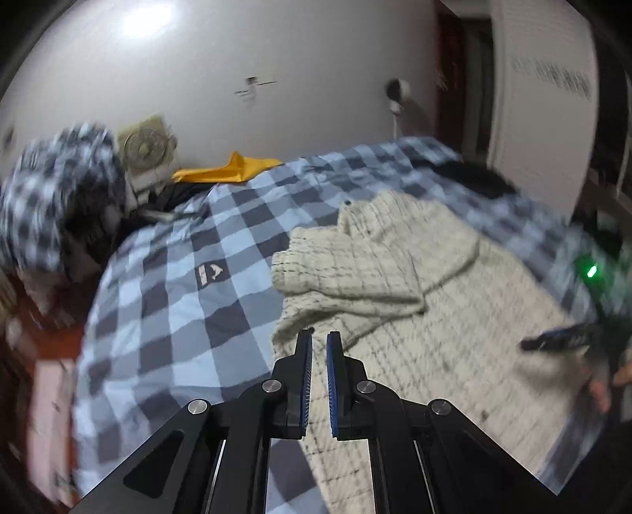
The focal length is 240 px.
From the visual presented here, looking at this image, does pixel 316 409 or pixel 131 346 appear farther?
pixel 131 346

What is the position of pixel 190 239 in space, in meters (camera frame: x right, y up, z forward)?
(-0.365, 0.095, 0.617)

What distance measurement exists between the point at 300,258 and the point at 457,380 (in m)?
0.34

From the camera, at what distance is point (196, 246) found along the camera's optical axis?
58.9 cm

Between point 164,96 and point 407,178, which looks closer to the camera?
point 407,178

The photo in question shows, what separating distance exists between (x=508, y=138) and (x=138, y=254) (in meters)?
2.55

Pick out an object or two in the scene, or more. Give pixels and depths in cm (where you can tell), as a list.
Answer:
- small fan [146,146]: 123.5 cm
- crumpled checked pillow [59,190]
- bed [166,316]: 42.8 cm
- plain white wall [198,79]: 127.4 cm

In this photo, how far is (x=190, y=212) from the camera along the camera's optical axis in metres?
0.72

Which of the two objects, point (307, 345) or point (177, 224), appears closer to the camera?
point (307, 345)

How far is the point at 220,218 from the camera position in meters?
0.68

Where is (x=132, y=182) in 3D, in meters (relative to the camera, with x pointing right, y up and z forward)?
(-1.419, 0.679, 1.346)

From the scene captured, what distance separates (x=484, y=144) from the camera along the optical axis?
8.449 ft

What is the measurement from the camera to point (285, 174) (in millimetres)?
829

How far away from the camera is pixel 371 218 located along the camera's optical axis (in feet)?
1.84

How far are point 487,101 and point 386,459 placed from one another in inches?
155.38

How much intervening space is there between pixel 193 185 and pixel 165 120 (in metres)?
1.25

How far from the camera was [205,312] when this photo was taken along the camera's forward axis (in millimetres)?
430

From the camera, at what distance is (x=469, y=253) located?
0.48 meters
